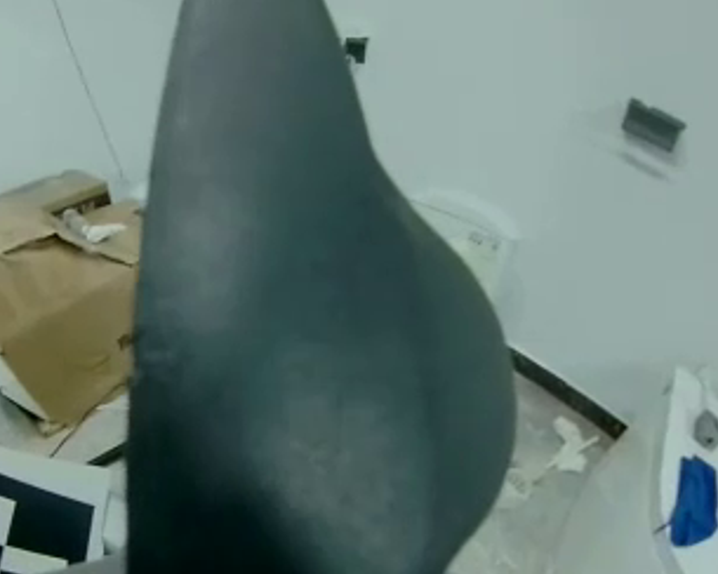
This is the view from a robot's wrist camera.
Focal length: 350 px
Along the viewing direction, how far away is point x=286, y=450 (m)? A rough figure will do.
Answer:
0.06 m
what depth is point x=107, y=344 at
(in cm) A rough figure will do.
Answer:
92 cm
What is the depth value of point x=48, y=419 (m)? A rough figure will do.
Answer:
0.77 m
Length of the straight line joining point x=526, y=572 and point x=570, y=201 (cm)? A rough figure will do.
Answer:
117 cm
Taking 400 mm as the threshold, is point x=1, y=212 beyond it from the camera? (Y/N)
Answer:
Y
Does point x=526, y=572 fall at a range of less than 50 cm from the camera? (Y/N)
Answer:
N
